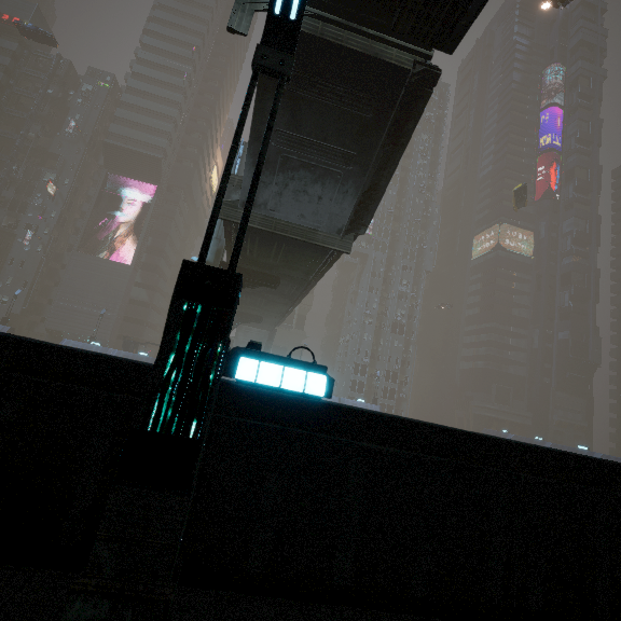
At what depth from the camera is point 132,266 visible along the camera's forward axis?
5420 cm

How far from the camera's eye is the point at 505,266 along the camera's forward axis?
7348 cm

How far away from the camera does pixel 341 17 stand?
9.45 meters

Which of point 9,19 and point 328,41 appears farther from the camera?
point 9,19

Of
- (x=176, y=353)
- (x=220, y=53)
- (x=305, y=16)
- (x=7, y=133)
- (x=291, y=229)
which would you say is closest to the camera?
(x=176, y=353)

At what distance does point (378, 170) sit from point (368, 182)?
527 mm

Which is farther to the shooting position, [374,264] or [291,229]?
[374,264]

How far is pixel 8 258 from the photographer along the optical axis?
52.1 meters

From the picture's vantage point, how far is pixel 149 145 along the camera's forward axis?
55.5 m

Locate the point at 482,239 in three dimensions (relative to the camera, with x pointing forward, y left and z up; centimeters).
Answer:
(8043, -3952, 1627)

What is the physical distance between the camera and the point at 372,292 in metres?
65.4

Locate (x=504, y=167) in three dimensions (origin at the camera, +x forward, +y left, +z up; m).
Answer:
(78.92, -43.61, 32.26)

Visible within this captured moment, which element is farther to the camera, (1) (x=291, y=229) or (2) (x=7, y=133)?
(2) (x=7, y=133)

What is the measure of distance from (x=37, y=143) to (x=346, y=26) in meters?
68.7

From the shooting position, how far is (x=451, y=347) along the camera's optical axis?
77.9 meters

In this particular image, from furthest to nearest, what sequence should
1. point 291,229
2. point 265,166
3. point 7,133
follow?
point 7,133, point 291,229, point 265,166

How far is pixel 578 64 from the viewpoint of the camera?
3166 inches

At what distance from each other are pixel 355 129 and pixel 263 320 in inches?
1055

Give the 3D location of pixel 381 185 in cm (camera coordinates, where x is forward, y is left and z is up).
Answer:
(1255, -255, 451)

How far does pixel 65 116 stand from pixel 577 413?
110 m

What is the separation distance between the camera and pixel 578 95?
78915mm

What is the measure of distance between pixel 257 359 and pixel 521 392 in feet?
259

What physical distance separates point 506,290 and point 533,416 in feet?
82.2
